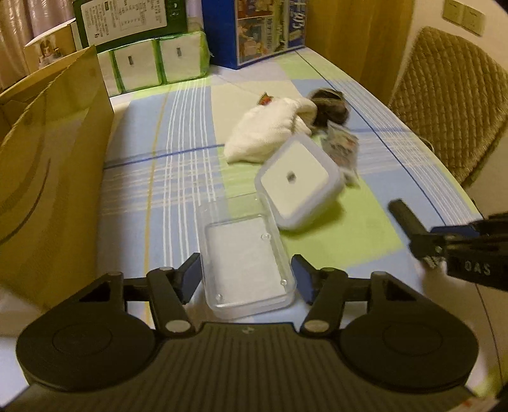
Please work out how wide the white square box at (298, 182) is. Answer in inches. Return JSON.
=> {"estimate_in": 2.4}
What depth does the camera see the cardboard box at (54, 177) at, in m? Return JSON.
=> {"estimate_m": 0.129}
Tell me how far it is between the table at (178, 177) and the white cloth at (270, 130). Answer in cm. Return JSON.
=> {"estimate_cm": 10.5}
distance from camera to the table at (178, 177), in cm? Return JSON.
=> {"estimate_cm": 23.8}
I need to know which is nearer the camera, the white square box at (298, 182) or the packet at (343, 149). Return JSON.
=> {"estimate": "white square box"}
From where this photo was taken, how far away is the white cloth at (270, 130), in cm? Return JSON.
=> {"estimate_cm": 22.0}
